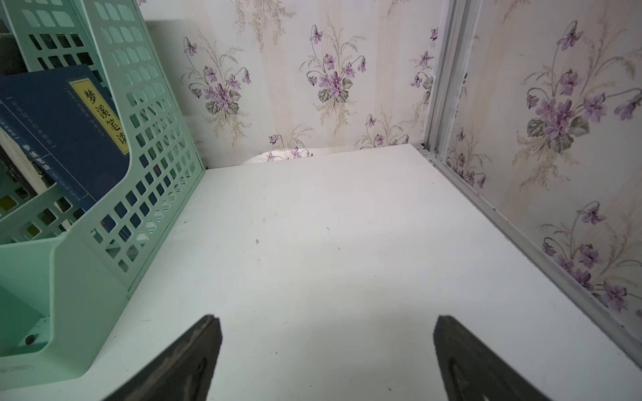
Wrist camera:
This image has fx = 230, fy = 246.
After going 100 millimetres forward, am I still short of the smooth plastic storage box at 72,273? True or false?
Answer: false
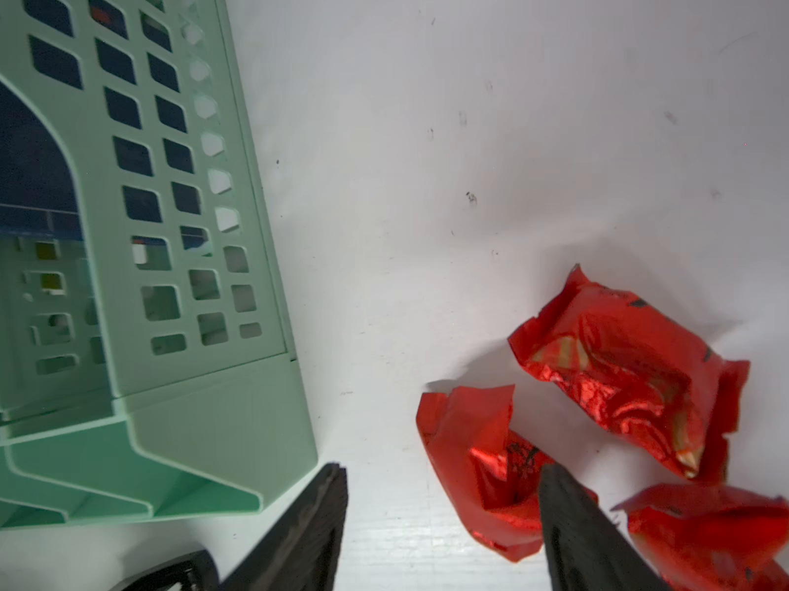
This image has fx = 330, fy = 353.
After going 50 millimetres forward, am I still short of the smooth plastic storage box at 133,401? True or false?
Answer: false
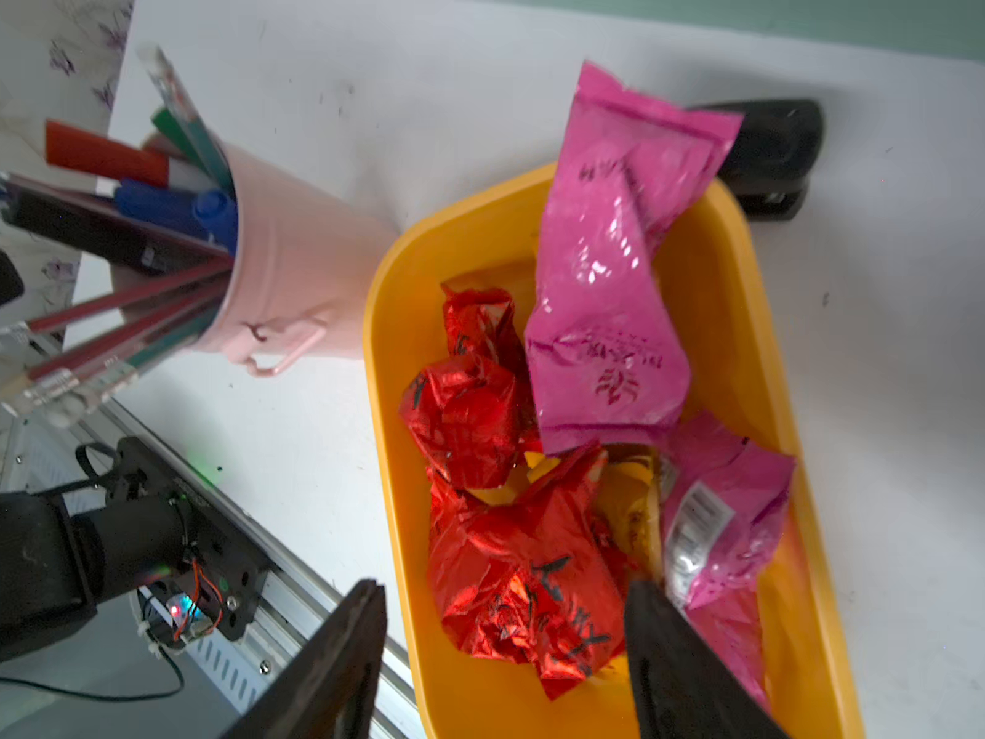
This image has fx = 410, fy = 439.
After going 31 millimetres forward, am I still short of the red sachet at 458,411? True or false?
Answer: true
